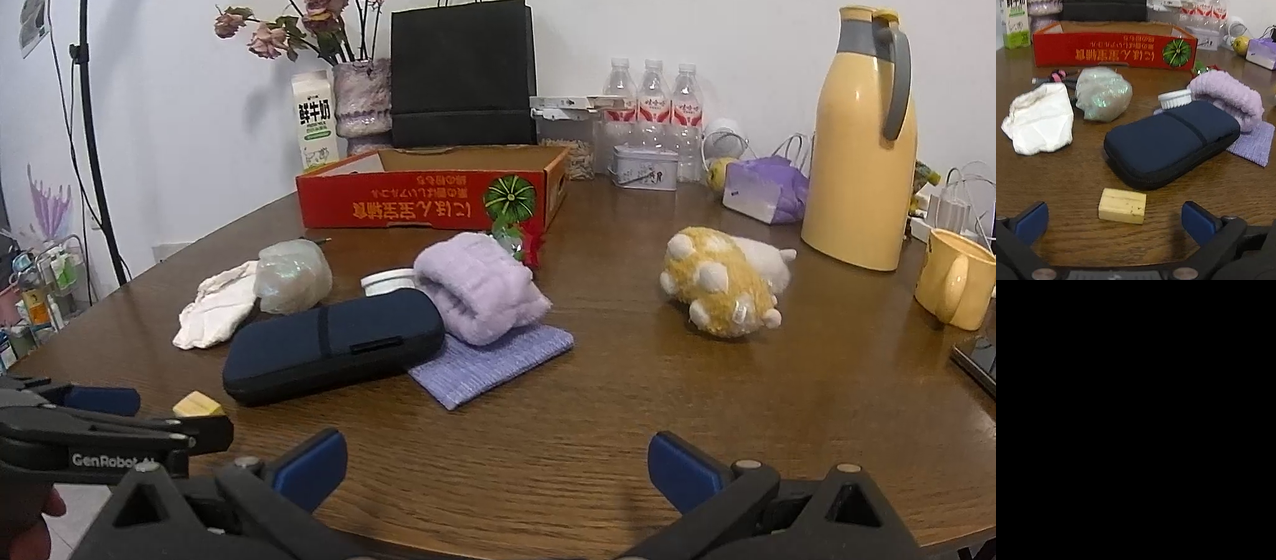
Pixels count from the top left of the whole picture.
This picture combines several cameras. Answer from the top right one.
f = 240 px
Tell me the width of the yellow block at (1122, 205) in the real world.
0.032 m
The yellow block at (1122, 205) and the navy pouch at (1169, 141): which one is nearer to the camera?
The yellow block
